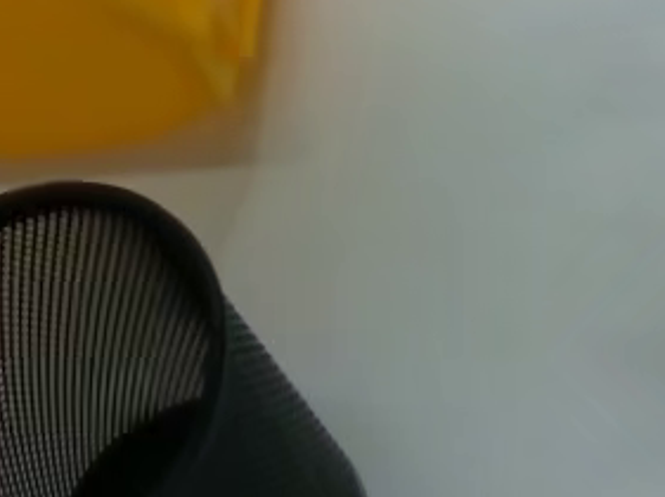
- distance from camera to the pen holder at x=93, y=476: 353 mm
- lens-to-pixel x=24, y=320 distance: 308 mm
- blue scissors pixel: not in frame
